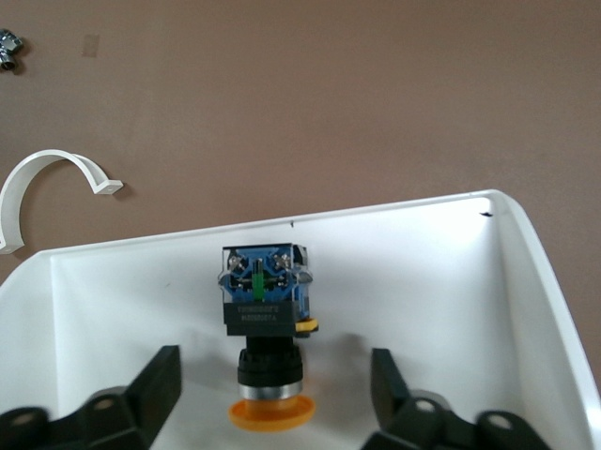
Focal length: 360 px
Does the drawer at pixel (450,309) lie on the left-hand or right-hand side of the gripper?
right

